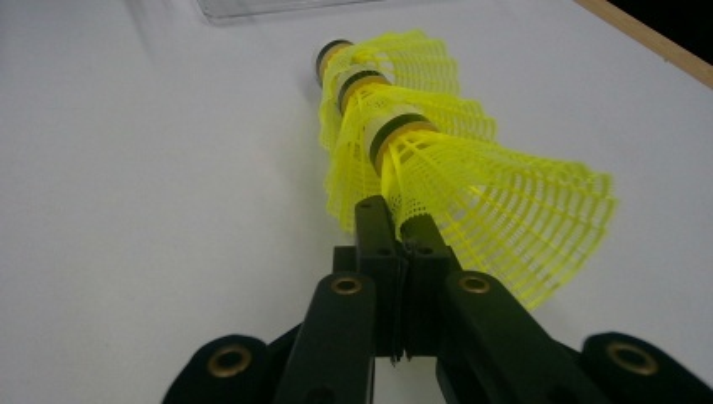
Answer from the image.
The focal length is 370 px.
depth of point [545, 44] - 27 centimeters.
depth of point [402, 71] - 17 centimeters.
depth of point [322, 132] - 18 centimeters.
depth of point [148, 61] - 20 centimeters.
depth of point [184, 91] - 19 centimeters.
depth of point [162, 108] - 18 centimeters.
